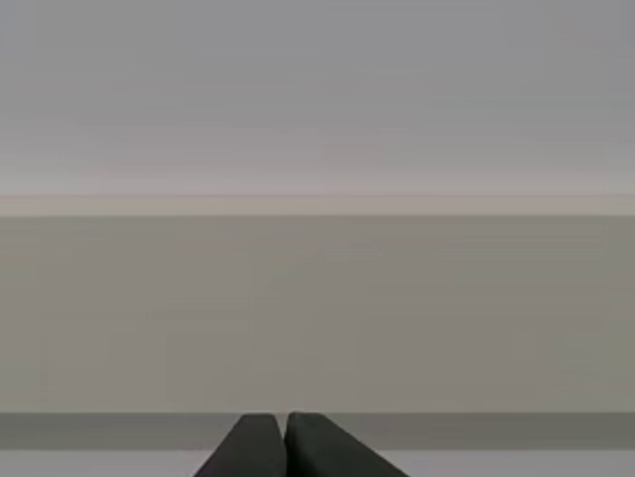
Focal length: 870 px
Prompt: What's the distance to point (620, 67) from the camera position? Use millimeters. Number only.
Response: 448

Prompt: Please estimate how far point (620, 67) lies from point (207, 5). Use millimeters. Number only.
Response: 201

Prompt: I'd like to know the distance between point (96, 69) and point (311, 464). Use millimeters. Number only.
Response: 357

Prompt: How far away does point (613, 262) sit from the point where this was shot? Use millimeters. Number only.
Response: 463

Prompt: What depth would a depth sensor at the camera report for point (311, 464)? Use millimeters. Number only.
Response: 86

